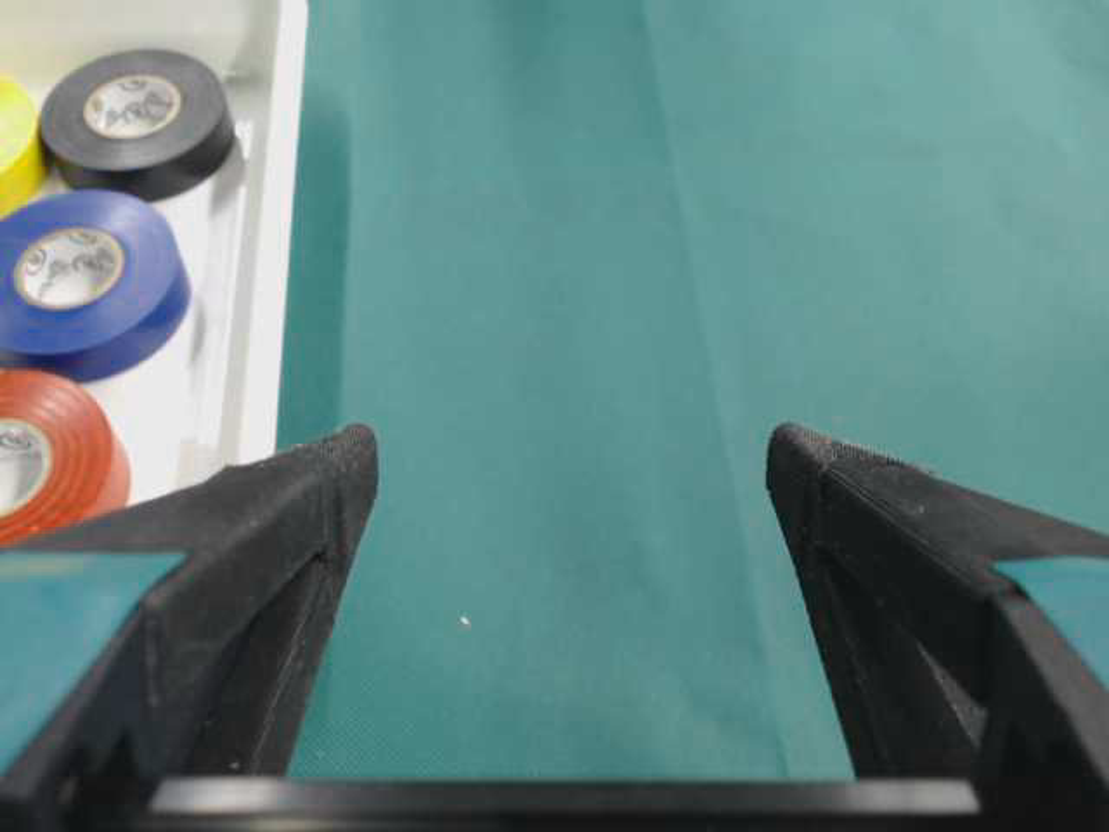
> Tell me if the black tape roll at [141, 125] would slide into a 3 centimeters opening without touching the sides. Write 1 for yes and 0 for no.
0
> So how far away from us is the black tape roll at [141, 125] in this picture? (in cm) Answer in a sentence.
It's about 42.7 centimeters away.
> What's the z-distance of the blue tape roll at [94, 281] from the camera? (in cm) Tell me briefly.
Depth: 39.9 centimeters.
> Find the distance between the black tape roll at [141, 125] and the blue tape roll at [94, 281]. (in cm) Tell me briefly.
roughly 7.0 centimeters
